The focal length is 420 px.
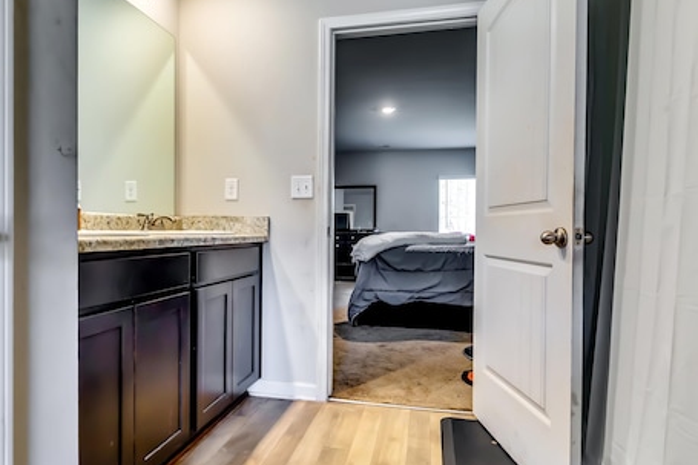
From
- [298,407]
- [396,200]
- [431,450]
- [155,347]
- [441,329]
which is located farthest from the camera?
[396,200]

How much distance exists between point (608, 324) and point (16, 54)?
1.67 metres

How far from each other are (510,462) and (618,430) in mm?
475

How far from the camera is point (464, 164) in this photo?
308 inches

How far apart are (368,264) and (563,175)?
2.74m

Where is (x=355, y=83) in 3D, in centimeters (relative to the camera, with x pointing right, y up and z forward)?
(5, 154, 439)

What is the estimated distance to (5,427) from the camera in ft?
2.13

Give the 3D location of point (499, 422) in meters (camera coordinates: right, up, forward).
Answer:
(0.60, -0.77, 1.73)

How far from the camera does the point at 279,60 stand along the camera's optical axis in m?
2.18

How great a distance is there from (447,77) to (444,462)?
3623 mm

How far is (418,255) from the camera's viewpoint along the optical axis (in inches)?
156

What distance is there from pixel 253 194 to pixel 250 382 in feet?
3.18

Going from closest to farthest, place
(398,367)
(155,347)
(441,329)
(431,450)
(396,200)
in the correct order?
(155,347) < (431,450) < (398,367) < (441,329) < (396,200)

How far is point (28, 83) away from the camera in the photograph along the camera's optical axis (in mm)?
697

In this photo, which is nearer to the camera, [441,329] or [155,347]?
[155,347]

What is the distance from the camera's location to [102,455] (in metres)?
1.10

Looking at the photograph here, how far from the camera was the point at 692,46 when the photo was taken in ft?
3.31

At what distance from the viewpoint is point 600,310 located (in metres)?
1.43

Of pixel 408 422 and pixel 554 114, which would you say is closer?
pixel 554 114

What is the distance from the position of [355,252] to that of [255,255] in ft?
6.58

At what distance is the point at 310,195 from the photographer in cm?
215

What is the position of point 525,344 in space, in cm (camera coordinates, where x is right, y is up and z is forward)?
(64, -41, 156)

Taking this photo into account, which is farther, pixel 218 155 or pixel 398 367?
pixel 398 367
